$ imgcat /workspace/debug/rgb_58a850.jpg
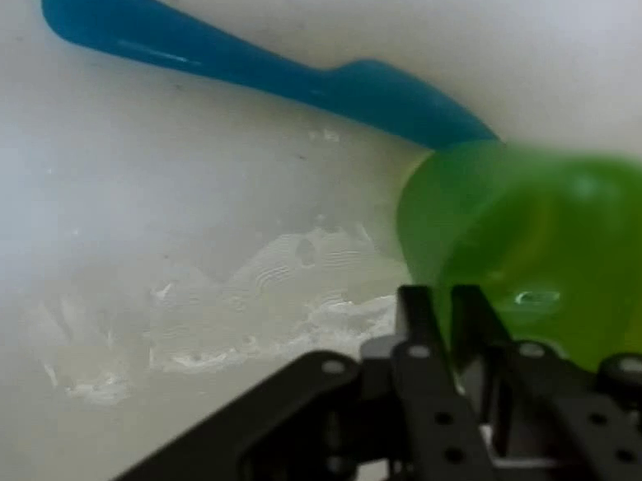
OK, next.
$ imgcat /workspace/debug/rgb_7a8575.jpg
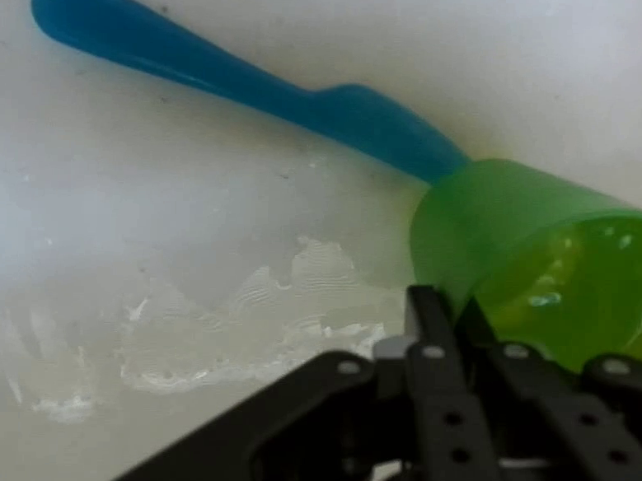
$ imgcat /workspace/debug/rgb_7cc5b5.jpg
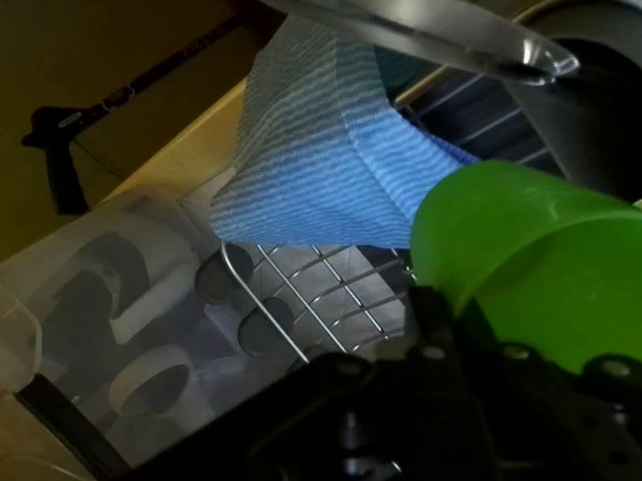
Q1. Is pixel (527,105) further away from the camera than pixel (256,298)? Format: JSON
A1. {"result": false}

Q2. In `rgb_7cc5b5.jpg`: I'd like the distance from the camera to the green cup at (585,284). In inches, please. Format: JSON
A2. {"result_in": 7.5}

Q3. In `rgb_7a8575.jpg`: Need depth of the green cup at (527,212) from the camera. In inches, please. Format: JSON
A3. {"result_in": 6.2}

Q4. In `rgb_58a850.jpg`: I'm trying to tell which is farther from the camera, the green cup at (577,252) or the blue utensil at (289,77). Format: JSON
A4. {"result": "blue utensil"}

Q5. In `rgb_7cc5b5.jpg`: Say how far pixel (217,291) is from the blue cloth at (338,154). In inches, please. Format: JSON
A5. {"result_in": 8.2}

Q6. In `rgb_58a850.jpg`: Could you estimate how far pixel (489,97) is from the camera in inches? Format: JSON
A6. {"result_in": 9.1}

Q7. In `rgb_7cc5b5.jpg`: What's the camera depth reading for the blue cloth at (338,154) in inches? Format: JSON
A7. {"result_in": 14.2}

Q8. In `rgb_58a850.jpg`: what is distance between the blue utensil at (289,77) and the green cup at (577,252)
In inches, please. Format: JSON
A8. {"result_in": 4.4}

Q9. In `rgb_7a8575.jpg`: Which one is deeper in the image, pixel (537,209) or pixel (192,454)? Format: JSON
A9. {"result": "pixel (537,209)"}

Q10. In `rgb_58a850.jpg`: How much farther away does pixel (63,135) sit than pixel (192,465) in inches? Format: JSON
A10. {"result_in": 4.7}

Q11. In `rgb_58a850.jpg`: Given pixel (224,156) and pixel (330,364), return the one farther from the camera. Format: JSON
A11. {"result": "pixel (224,156)"}

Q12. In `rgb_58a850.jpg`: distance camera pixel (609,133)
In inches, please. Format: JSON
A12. {"result_in": 9.5}

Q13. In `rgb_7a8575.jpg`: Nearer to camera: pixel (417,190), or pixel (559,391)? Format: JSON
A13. {"result": "pixel (559,391)"}

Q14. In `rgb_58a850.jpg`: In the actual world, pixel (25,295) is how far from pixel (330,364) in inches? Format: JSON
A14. {"result_in": 5.9}

